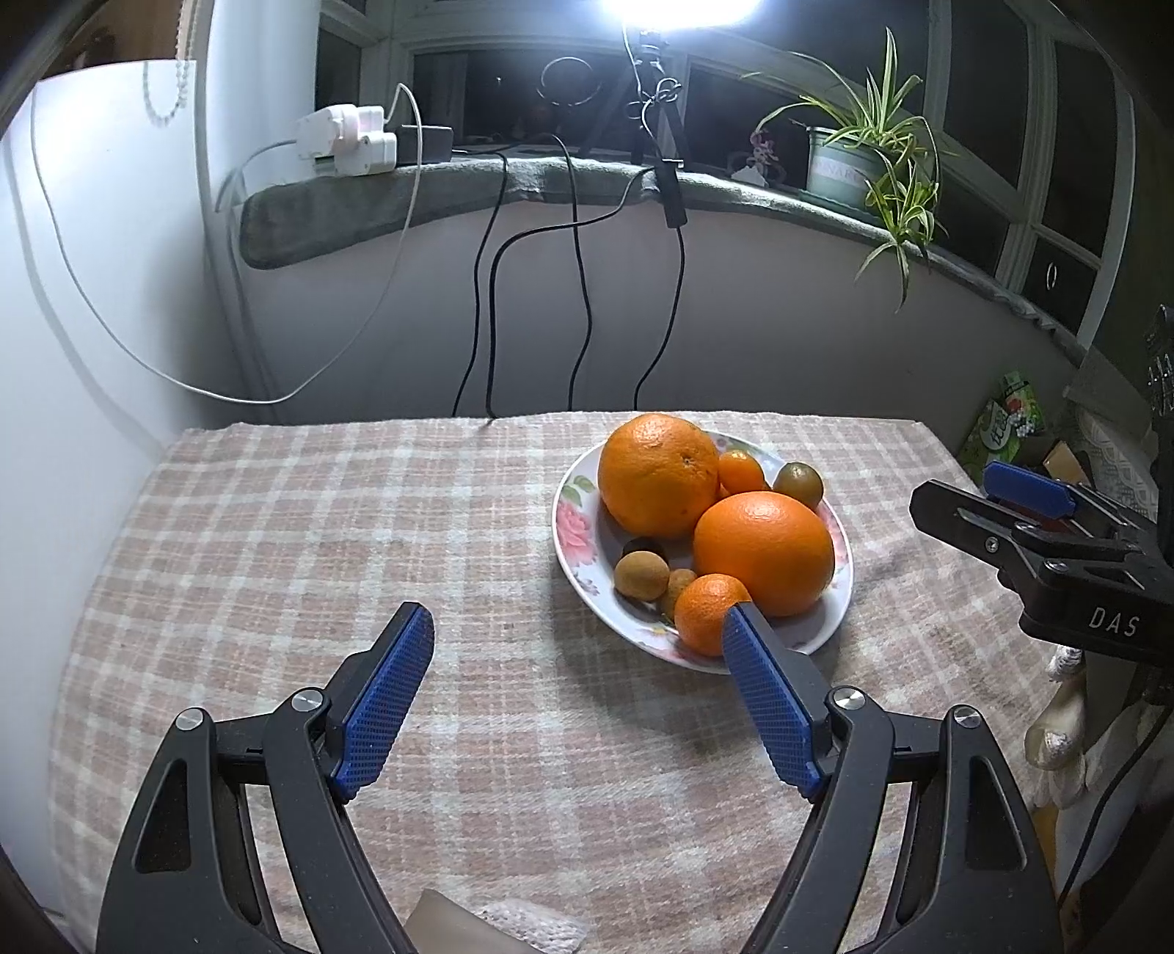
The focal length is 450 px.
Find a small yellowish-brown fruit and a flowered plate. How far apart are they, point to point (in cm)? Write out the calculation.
Small yellowish-brown fruit: at (642, 574), depth: about 21.0 cm
Flowered plate: at (588, 541), depth: about 24.2 cm
Difference in the image plane: about 2.7 cm
Depth difference = 24.2 - 21.0 = 3.2 cm
Straight-line distance = sqrt(difference in the image plane^2 + depth difference^2) = sqrt(2.7^2 + 3.2^2) = 4.2 cm
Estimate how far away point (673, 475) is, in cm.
22.9
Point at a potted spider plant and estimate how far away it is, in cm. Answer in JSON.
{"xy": [874, 164], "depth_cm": 34.9}
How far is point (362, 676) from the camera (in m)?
0.081
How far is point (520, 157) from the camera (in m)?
0.348
